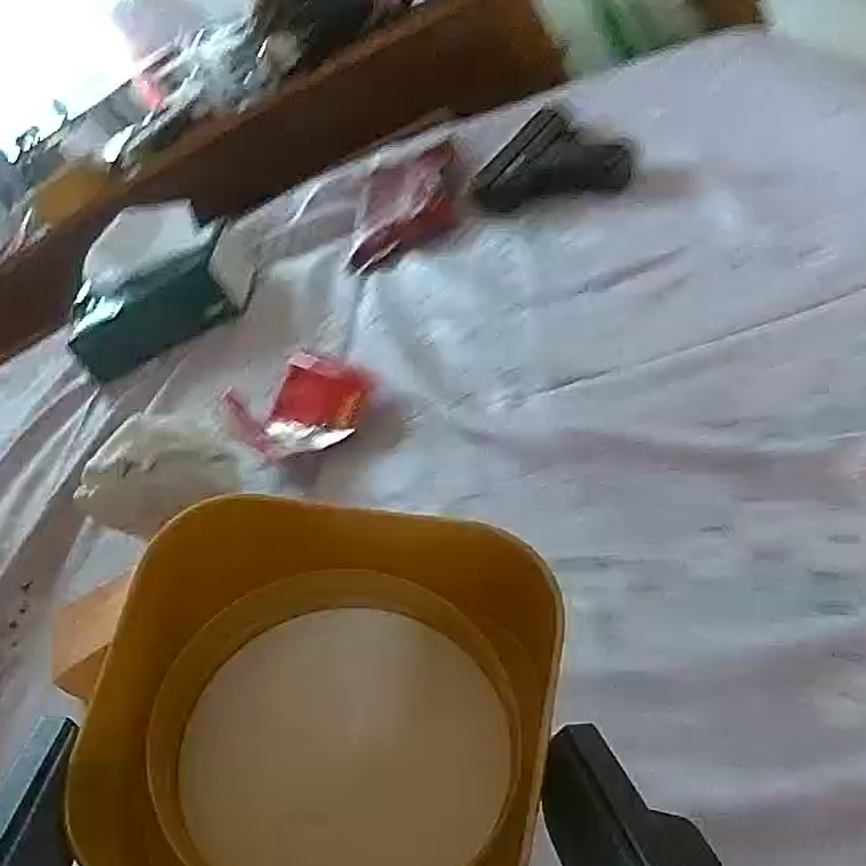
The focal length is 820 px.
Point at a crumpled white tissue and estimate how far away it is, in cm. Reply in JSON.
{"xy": [164, 458], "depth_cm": 32.3}
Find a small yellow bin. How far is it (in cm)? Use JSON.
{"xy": [330, 731], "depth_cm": 11.6}
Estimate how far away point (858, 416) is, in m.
0.234
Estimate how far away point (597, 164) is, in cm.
43.7
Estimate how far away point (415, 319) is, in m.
0.449
